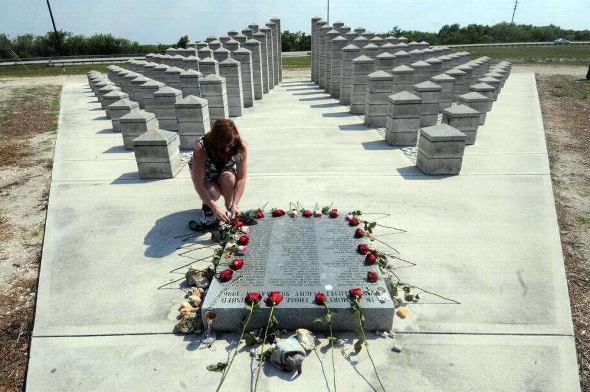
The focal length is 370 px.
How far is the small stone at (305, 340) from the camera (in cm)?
310.4
